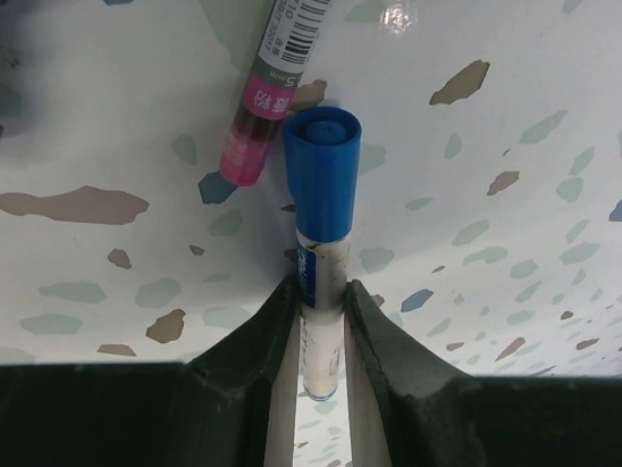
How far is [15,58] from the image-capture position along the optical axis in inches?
3.06

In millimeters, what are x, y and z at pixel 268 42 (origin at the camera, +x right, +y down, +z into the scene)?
(-8, -34, 80)

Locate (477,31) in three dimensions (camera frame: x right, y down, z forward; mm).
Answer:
(36, -44, 95)

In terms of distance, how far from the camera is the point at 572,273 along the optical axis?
20.1cm

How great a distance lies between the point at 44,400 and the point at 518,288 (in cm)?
20.0

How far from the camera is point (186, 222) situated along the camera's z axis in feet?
0.38

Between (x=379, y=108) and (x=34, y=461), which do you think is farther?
(x=379, y=108)

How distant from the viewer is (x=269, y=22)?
0.262ft

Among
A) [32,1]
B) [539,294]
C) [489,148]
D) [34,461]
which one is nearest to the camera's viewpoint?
[34,461]

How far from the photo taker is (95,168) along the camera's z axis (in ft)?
0.32

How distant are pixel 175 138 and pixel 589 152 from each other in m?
0.12

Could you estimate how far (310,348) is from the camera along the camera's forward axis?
16.1 centimetres

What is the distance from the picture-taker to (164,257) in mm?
125

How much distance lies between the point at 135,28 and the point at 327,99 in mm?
41

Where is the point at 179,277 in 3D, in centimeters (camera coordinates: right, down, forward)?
(-3.9, 1.3, 13.3)

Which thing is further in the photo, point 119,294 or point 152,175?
point 119,294

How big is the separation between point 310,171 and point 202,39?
33mm

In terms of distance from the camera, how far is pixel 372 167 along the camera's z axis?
11.9 centimetres

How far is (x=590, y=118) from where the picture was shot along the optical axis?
0.412 ft

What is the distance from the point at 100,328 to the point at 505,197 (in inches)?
5.38

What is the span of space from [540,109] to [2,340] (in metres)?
0.17

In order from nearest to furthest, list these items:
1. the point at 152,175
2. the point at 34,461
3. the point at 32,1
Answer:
the point at 34,461
the point at 32,1
the point at 152,175

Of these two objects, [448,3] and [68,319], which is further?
[68,319]
